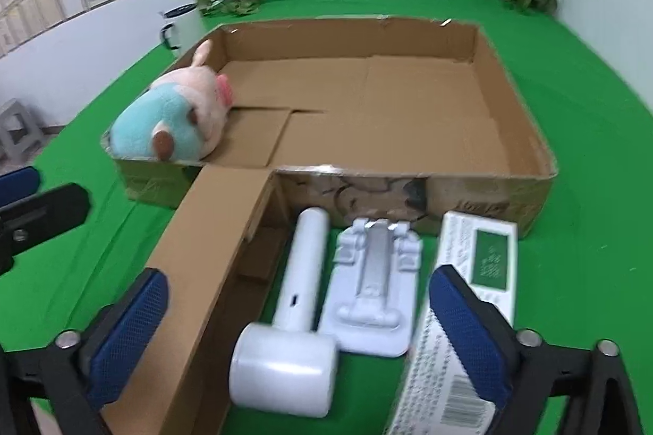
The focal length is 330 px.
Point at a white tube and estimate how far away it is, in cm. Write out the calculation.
Location: (301, 282)
Endpoints: (286, 265), (320, 274)
Span in the image = √((320 − 286)² + (274 − 265)²) = 35 px
Physical span ≈ 2.6 cm
Depth = focal length × physical span ÷ span in the image = 330 × 2.6 ÷ 35 = 24.5 cm
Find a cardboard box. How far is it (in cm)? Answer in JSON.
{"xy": [372, 117], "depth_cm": 40.7}
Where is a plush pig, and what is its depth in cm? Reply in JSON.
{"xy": [177, 121], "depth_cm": 32.2}
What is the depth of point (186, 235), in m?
0.214
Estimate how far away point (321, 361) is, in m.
0.172
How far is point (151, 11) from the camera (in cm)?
156.3
